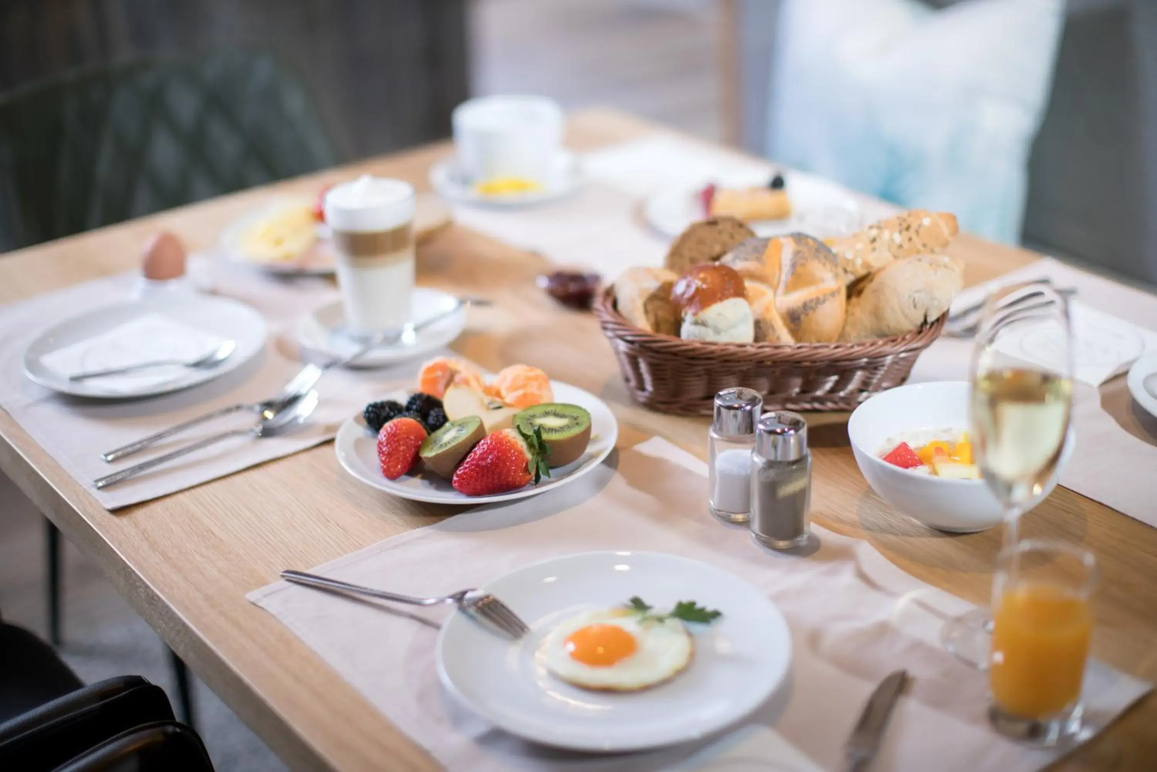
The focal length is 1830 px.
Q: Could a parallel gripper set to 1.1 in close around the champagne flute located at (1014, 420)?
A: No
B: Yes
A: A
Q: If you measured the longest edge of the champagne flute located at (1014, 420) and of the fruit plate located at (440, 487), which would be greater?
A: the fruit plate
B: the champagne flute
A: B
